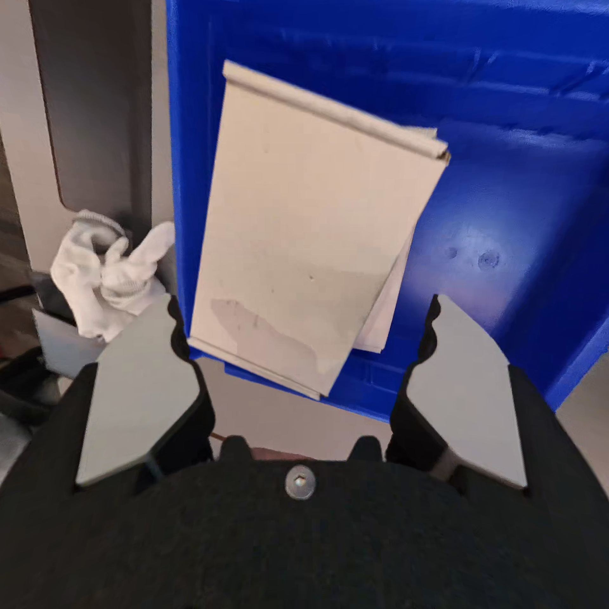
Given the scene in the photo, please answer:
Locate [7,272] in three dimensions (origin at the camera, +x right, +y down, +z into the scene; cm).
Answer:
(-154.6, -16.4, 132.8)

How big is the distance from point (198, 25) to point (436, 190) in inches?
7.15

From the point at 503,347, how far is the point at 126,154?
409 mm

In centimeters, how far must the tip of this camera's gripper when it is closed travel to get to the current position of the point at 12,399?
88.3

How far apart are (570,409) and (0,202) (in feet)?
6.473

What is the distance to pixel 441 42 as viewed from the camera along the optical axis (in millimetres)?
115

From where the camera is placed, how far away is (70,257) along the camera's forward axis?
242 mm

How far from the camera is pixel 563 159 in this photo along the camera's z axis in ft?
0.593

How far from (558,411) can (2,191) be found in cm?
193.3

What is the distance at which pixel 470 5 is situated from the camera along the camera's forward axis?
9.6cm

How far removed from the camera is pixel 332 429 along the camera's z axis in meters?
0.336

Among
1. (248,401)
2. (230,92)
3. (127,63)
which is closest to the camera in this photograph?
(230,92)

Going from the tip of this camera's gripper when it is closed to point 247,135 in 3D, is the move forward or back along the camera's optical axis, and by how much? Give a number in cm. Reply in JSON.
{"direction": "back", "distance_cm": 2.2}

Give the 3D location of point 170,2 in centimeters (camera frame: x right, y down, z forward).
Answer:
(-5.9, -13.4, 11.3)

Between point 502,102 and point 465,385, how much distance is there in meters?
0.177

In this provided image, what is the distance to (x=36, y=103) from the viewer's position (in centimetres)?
25.3

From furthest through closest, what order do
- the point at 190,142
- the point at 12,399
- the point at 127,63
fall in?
the point at 12,399, the point at 127,63, the point at 190,142

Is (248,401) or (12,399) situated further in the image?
(12,399)

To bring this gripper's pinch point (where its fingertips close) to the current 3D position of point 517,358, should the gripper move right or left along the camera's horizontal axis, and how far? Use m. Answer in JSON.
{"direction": "right", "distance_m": 0.193}

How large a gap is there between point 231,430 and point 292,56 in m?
0.420

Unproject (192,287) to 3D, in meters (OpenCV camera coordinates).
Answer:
(-0.079, -0.012, 0.182)

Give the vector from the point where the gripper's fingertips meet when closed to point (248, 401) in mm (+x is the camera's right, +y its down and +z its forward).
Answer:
(-75, 143, 207)

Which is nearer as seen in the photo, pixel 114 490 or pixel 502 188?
pixel 114 490

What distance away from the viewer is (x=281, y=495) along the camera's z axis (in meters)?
0.047

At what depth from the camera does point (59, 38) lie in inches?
8.86

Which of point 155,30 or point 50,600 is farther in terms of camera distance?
point 155,30

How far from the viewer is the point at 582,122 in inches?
6.02
